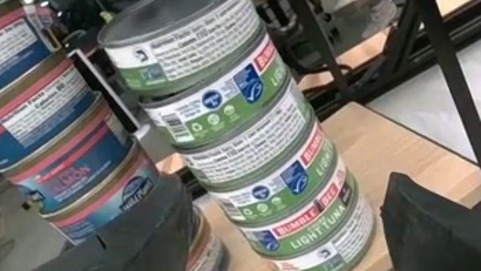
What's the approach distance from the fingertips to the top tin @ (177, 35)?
Estimated 4.6 inches.
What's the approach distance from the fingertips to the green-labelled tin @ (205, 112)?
Estimated 4.6 inches.
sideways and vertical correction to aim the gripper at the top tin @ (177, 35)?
Approximately 1.7 inches to the left and 0.9 inches up.
